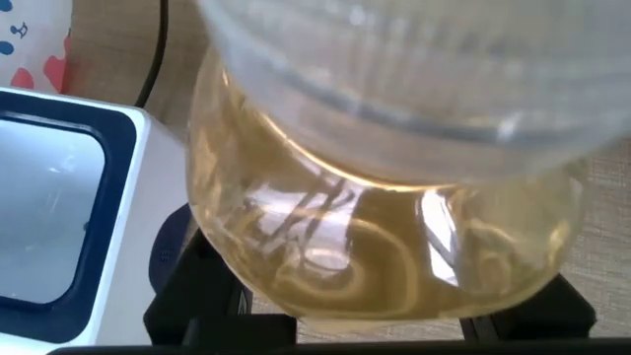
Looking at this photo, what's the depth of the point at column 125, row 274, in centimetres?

12.3cm.

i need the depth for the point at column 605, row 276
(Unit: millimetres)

168mm.

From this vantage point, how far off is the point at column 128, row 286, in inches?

5.0in.

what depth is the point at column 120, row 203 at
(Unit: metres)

0.120m.

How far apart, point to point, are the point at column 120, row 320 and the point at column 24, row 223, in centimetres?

5.2cm.

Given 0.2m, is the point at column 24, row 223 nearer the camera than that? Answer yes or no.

Yes.

